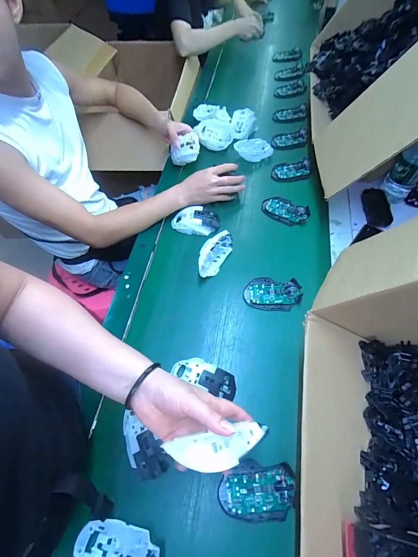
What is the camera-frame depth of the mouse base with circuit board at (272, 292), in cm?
57.7
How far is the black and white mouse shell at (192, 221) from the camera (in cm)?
67.3
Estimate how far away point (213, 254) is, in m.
0.58
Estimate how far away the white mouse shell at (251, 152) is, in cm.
79.9
